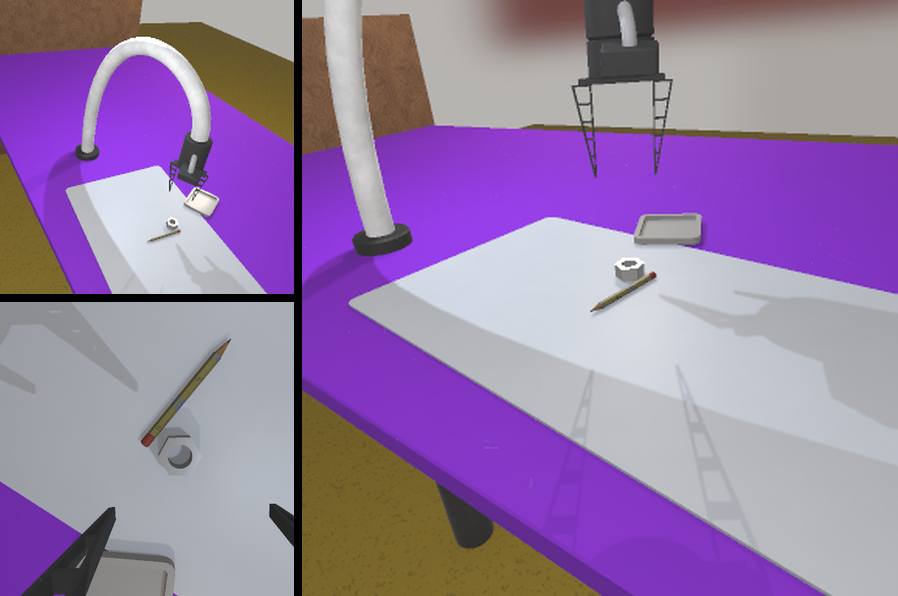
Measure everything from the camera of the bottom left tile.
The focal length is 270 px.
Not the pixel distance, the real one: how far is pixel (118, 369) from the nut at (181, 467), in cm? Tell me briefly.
The distance from pixel (118, 369) to the nut at (181, 467) is 9.8 centimeters.

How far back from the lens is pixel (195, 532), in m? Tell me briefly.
The z-distance from the camera to pixel (195, 532) is 0.252 meters.

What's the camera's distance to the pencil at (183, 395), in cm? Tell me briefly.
The pencil at (183, 395) sits 22.4 centimeters from the camera.

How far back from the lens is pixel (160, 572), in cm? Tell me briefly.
Measured from the camera, pixel (160, 572) is 25.8 centimeters away.

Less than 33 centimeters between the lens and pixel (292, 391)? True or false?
True

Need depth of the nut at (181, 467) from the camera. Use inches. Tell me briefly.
Looking through the camera, the nut at (181, 467) is about 9.0 inches away.

